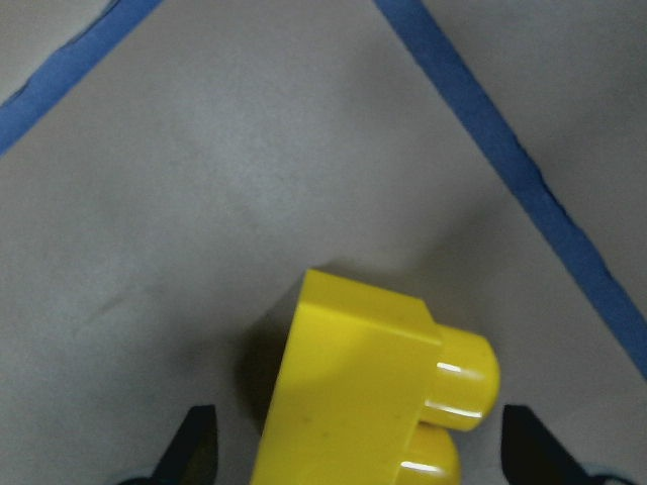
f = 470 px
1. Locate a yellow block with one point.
x=363, y=393
